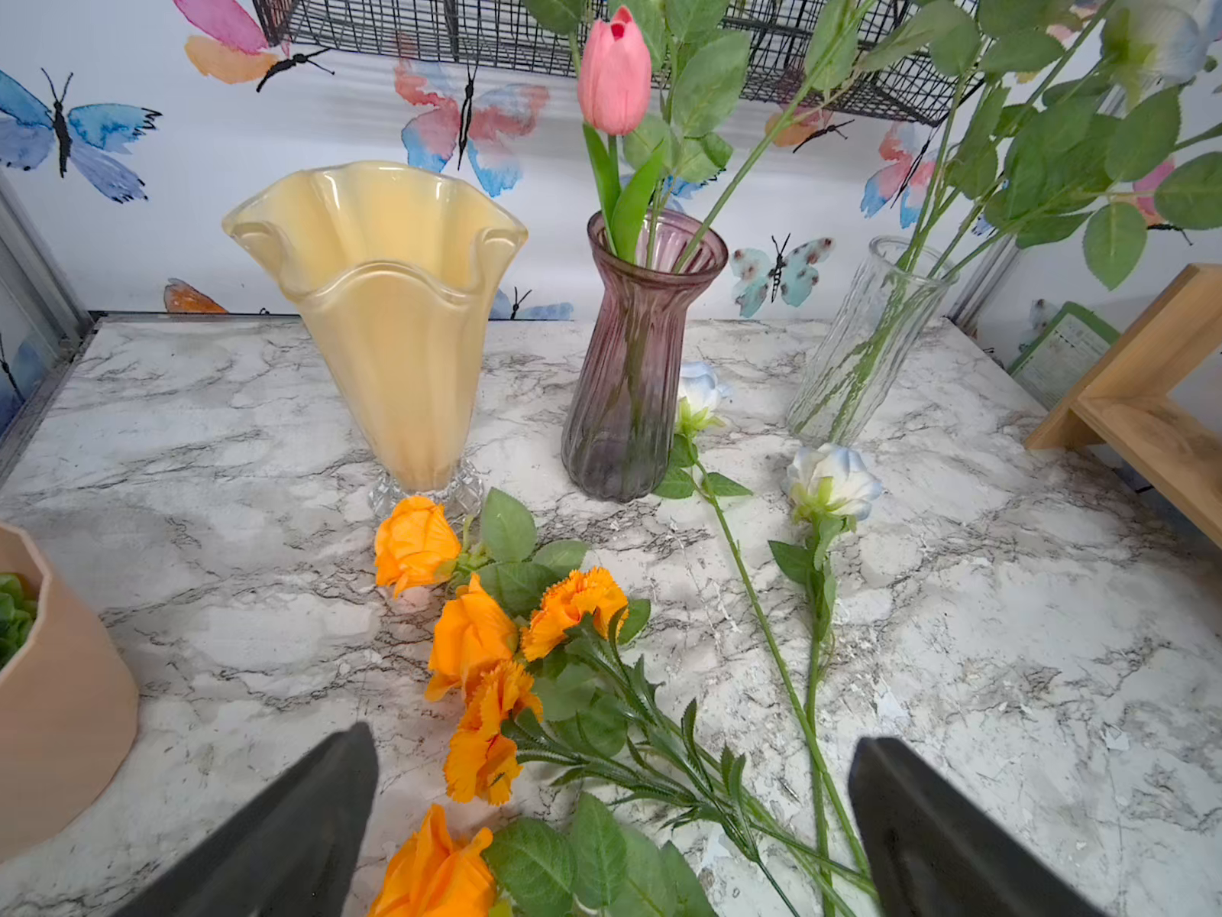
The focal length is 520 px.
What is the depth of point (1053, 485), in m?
0.585
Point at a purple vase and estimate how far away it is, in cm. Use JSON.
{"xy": [622, 415], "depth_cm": 41.1}
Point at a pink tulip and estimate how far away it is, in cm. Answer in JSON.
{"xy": [616, 55], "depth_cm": 25.2}
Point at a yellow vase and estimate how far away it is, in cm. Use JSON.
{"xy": [383, 243], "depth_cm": 33.7}
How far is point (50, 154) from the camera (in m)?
0.451
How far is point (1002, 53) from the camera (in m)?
0.384
